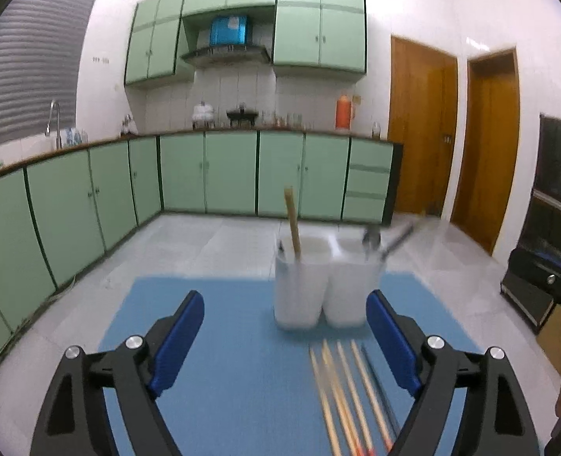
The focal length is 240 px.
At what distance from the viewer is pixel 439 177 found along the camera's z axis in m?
2.293

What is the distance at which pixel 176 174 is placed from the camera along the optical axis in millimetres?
1996

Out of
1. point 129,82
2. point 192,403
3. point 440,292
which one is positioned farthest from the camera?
point 129,82

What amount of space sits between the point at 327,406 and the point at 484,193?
2707mm

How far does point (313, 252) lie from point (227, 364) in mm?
185

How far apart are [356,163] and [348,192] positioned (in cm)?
25.4

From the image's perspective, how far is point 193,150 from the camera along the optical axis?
189.8cm

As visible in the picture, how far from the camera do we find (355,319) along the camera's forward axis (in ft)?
1.058

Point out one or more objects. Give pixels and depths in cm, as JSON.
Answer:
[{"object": "wooden handle", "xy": [293, 224], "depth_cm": 23.1}, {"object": "chopsticks", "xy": [347, 398], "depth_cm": 21.2}, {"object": "white two-compartment utensil holder", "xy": [325, 289], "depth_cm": 30.3}, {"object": "blue mat", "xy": [225, 387], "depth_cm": 22.4}]

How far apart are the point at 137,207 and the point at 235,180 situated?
86.4 centimetres

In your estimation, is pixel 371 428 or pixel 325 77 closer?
pixel 371 428

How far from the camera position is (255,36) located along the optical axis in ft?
6.202

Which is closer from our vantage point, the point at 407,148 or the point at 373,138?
the point at 373,138

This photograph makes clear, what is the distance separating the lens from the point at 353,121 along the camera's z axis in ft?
7.109

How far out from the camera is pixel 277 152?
1851 millimetres

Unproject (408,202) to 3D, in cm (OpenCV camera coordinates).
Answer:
(144.8, -29.0, 245.1)

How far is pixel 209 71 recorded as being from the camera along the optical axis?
81.02 inches

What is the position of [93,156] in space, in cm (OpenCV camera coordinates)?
(-116.5, -45.0, 111.3)
